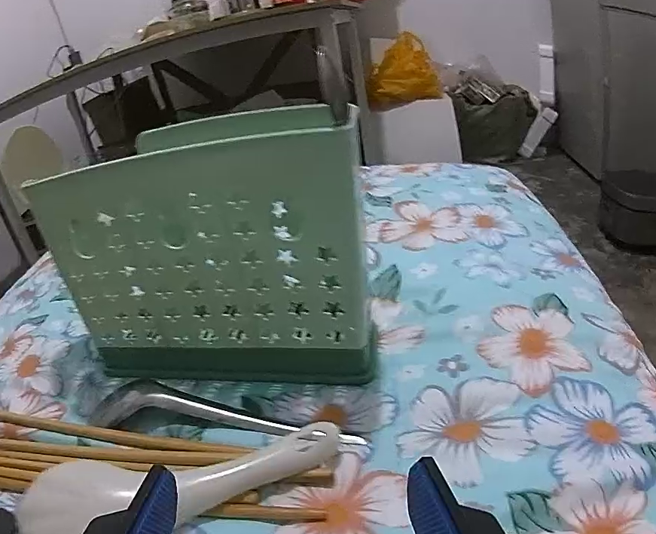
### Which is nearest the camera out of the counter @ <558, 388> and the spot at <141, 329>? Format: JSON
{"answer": "counter @ <558, 388>"}

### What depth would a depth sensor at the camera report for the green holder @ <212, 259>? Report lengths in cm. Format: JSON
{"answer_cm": 23.0}

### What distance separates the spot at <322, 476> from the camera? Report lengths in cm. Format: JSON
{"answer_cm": 19.6}

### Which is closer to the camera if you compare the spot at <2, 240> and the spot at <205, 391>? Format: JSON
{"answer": "spot at <205, 391>"}

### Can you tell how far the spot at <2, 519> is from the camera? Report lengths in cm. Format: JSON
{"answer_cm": 15.0}

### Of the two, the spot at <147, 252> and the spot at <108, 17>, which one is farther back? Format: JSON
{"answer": "spot at <108, 17>"}

